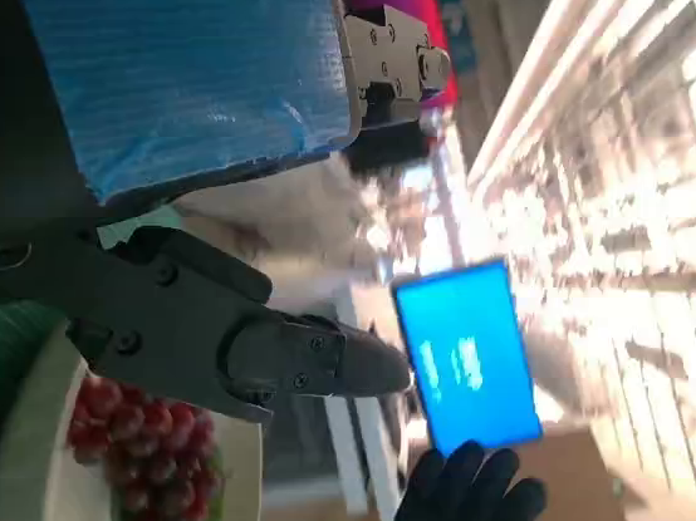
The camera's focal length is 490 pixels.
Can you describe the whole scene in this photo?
Dark gripper parts and a blue, ribbed surface fill the left side of a tilted, blurry view. Below them is a pale container of red, grape-like fruit, and to the right are a bright blue screen-like rectangle and a dark gloved or robotic hand. The background is bright and cluttered, with what look like shelves or racks on the right.
Please tell me the depth of the point at (15, 485) as seen from the camera. [m] Answer in JSON.
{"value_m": 0.209}
Which is farther out, the spot at pixel (54, 369) or the spot at pixel (432, 306)? Answer in JSON.
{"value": "spot at pixel (432, 306)"}
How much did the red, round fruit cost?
Can't tell from the photo.
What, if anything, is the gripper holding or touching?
It isn't clearly holding anything, though a blue, ribbed surface lies right along its upper part.
